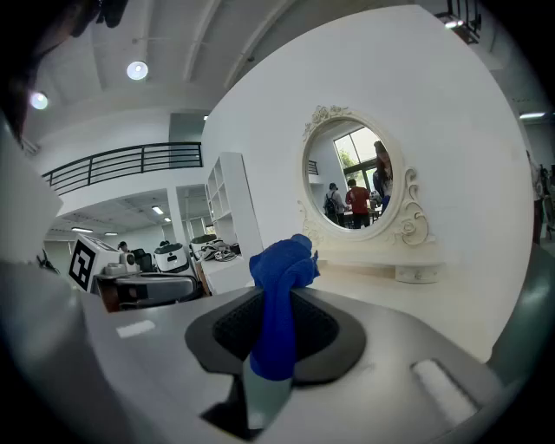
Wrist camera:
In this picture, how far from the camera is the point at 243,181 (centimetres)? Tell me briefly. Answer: The z-distance from the camera to the point at 243,181 is 134.7 cm.
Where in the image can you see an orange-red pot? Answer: No orange-red pot in view, so I can't say.
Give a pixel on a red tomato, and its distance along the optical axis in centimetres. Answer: I don't see a red tomato.
